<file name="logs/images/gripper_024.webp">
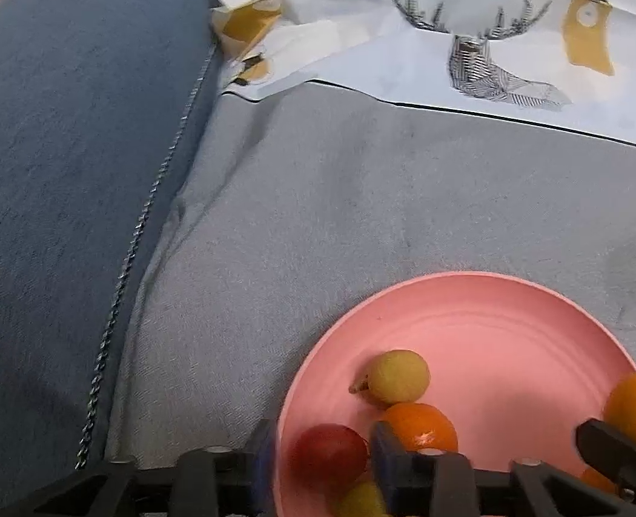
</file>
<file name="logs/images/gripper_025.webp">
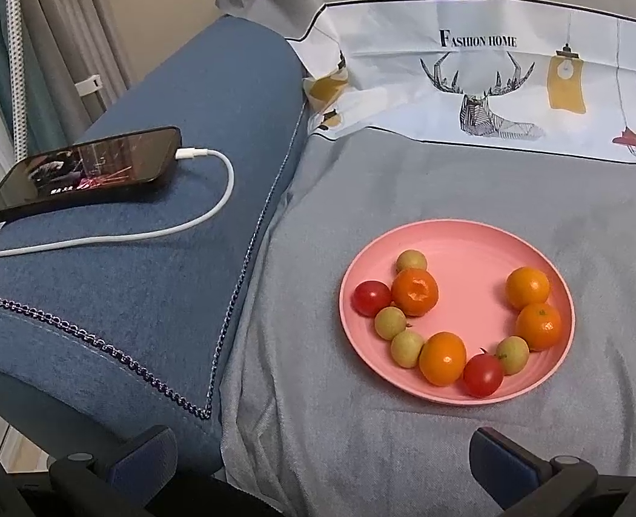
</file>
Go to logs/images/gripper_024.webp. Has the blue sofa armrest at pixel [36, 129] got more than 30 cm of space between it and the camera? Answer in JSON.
{"value": false}
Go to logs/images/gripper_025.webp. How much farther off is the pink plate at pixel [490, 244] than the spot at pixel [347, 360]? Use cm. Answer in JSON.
{"value_cm": 6.3}
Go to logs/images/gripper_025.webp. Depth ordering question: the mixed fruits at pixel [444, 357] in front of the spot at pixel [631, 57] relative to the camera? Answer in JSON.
{"value": true}
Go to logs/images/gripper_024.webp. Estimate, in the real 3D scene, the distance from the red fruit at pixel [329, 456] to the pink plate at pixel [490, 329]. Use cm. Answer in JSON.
{"value_cm": 11.4}
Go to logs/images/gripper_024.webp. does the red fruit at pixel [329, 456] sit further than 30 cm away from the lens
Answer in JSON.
{"value": false}
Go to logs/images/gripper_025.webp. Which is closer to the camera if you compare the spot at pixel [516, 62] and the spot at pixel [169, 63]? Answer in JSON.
{"value": "spot at pixel [169, 63]"}
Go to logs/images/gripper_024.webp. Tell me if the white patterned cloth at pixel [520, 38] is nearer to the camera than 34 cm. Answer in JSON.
{"value": false}
